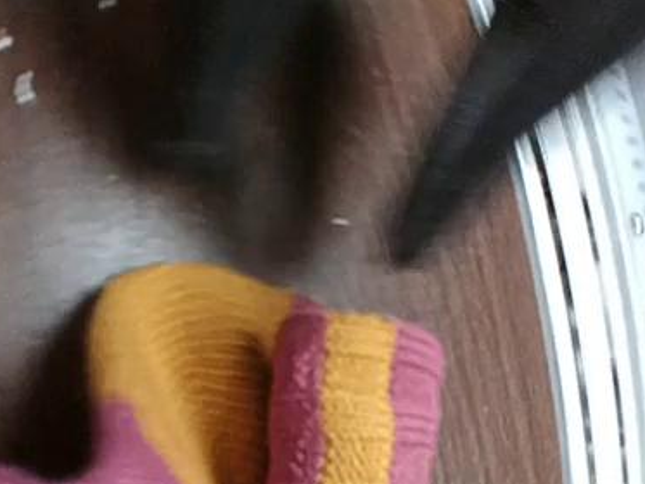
Operator: What depth would a depth sensor at the camera report for the spot at pixel (95,159)?
Robot: Roughly 9 cm.
Operator: Tell me how far into the scene the spot at pixel (255,57) sits, measured from the camera.
Robot: Roughly 8 cm.
Operator: From the viewpoint of this shot, is the spot at pixel (360,465) under 3.5 cm away? (Y/N)
Robot: N.
Operator: From the camera, how far is the spot at pixel (462,204)?
Robot: Roughly 9 cm.
Operator: how far away is the spot at pixel (576,358) from the camera in this shot
Robot: Roughly 18 cm.
Operator: Quick one: the spot at pixel (277,372) or the spot at pixel (552,140), which is farther out from the camera?
Robot: The spot at pixel (552,140).
Operator: Checking: how far is the spot at pixel (462,204) from the spot at pixel (552,140)?
Robot: Roughly 12 cm.
